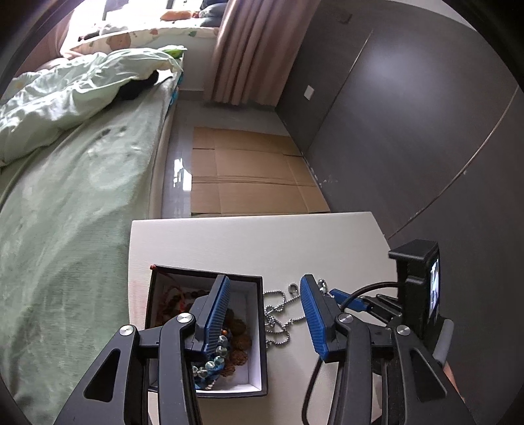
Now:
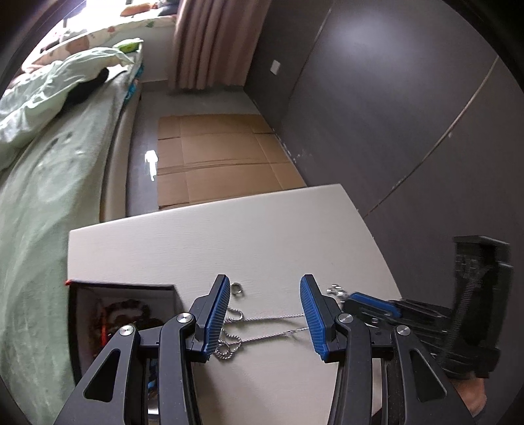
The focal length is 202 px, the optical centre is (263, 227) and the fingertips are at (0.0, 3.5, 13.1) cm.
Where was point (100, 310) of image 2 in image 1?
[172, 296]
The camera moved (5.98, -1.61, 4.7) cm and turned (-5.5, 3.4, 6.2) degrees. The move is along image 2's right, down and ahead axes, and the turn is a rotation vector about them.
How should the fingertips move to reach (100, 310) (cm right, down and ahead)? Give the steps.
In image 1: (172, 296)
Lens distortion: too large to triangulate
Depth by eye ≈ 12.9 cm
Right of the camera ≈ -15.1 cm
Down from the camera ≈ 7.7 cm
From the fingertips = (right, down, depth) − fingertips = (-15.1, 7.7, 12.9) − (0.0, 3.5, 13.1) = (-15.1, 4.2, -0.2) cm
Between the fingers? no
